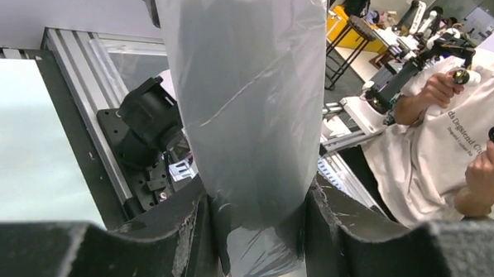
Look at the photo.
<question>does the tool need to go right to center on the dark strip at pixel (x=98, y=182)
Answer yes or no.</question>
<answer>no</answer>
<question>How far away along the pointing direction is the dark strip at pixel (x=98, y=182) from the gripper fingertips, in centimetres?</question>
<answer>about 15.4 cm</answer>
